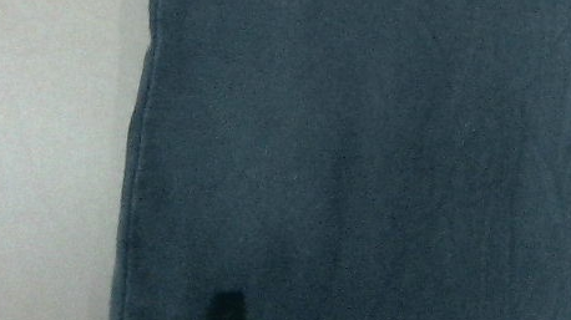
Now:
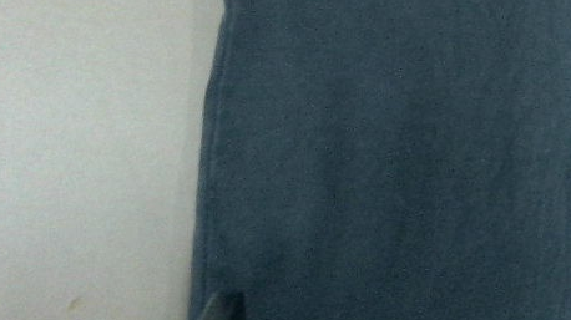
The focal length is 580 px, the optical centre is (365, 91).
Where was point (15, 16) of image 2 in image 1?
out of view
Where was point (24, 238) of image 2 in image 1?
out of view
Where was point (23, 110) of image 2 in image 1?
out of view
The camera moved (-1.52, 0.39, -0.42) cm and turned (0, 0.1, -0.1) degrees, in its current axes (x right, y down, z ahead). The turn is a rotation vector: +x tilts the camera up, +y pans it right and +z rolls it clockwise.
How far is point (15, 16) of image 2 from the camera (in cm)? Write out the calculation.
In image 1: out of view, so can't triangulate
Estimated depth ≈ 19.7 cm
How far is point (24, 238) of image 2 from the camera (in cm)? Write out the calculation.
In image 1: out of view, so can't triangulate
Estimated depth ≈ 18.5 cm
